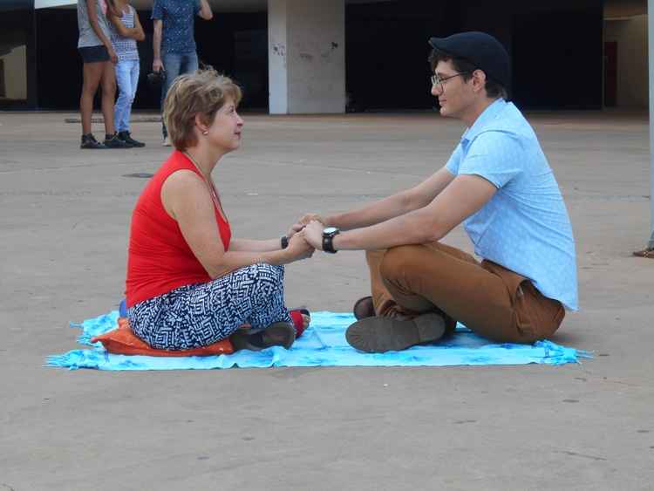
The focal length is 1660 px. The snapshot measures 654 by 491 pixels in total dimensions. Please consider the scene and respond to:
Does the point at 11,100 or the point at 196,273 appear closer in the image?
the point at 196,273

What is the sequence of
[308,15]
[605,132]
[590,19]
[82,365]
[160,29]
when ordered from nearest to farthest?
[82,365], [160,29], [605,132], [308,15], [590,19]

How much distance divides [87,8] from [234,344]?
1136 centimetres

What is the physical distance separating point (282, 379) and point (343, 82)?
3246 centimetres

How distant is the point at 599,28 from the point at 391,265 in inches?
1513

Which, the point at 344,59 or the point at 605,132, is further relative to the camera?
the point at 344,59

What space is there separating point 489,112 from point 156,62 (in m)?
11.9

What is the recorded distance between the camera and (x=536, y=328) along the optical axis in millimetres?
6420

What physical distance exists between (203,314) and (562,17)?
3911 cm

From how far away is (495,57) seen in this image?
20.5 feet

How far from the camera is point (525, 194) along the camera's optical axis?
6.31 metres

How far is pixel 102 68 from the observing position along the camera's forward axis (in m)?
17.4

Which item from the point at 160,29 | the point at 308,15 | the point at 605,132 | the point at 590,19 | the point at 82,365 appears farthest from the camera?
the point at 590,19

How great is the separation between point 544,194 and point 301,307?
1521 mm

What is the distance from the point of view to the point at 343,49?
37736 millimetres

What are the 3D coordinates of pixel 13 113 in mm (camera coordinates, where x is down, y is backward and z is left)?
(-3149, -39589, 7497)

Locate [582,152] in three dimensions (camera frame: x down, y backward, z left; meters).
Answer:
(-1.04, -18.44, -2.85)

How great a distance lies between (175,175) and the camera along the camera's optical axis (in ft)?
20.1

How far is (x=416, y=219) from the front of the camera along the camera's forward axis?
604cm

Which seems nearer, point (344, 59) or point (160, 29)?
point (160, 29)

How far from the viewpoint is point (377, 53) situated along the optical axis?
1814 inches

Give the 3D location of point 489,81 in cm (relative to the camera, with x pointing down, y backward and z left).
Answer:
(-62, -631, -62)

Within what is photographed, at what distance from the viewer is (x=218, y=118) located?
6257 millimetres
